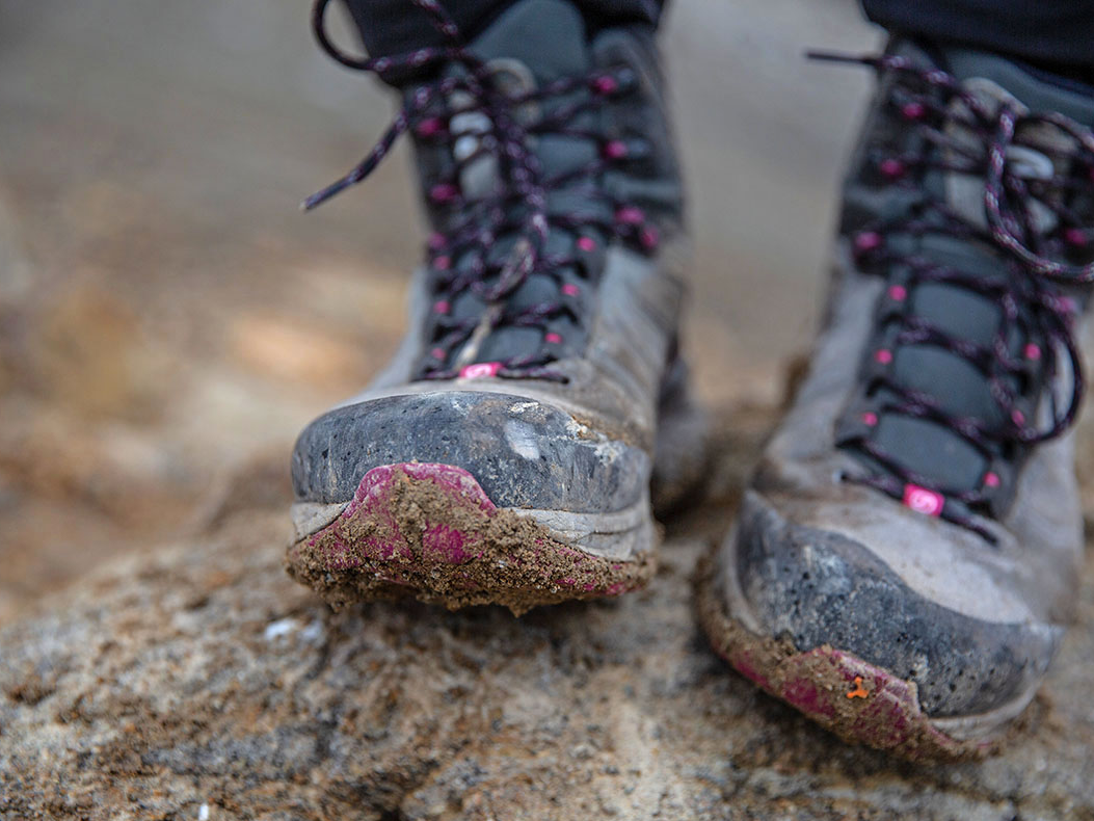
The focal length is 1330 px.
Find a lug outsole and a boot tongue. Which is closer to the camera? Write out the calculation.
Lug outsole: pixel (449, 548), depth ≈ 35.0 cm
Boot tongue: pixel (977, 258), depth ≈ 45.2 cm
Depths: 35.0 < 45.2
Closer to the camera: lug outsole
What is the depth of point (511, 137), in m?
0.456
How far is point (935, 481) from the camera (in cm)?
41.5
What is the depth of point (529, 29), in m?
0.456
